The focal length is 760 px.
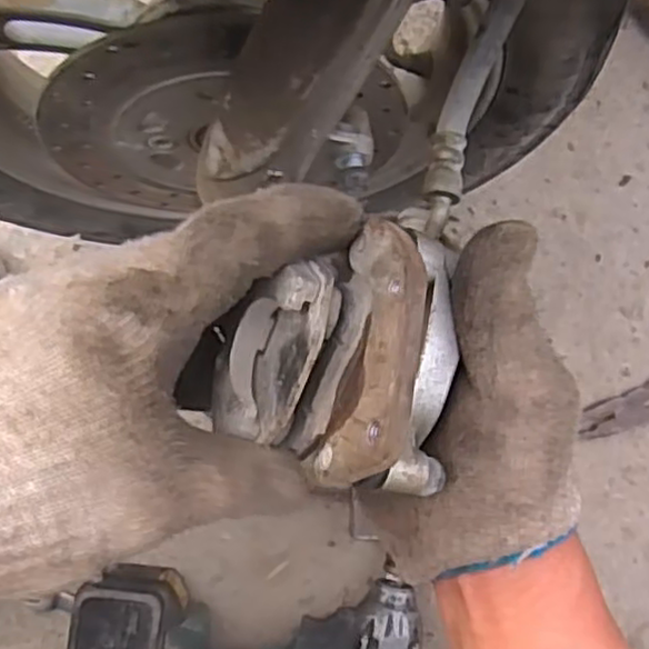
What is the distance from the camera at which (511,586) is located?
0.884 ft

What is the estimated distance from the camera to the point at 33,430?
0.190 m

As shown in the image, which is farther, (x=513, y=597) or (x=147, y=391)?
(x=513, y=597)

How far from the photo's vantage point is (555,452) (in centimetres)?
24.7

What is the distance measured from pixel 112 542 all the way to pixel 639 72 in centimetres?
59.8

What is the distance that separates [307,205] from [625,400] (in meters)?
0.464

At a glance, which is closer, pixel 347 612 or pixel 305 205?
pixel 305 205

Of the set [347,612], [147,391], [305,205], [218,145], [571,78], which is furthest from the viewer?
[347,612]

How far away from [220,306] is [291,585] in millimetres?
450

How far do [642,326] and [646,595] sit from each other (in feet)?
0.740

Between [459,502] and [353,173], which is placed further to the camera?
[353,173]

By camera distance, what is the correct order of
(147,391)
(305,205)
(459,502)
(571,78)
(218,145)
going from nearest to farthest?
(147,391) < (305,205) < (459,502) < (218,145) < (571,78)

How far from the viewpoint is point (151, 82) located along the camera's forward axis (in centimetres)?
33.6

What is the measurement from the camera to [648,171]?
626 millimetres

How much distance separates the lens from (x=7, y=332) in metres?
0.201

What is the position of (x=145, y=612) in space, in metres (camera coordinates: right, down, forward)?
(-0.126, 0.203, 0.532)

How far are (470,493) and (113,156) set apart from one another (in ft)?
0.822

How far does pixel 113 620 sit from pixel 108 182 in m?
0.308

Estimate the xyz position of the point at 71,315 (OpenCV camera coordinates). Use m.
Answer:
(-0.066, -0.002, 0.202)

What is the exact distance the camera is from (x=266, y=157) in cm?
30.2

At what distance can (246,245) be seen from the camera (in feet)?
0.739

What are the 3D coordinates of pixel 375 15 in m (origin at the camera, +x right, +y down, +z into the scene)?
(0.015, -0.093, 0.231)

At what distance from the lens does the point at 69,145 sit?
0.377 m
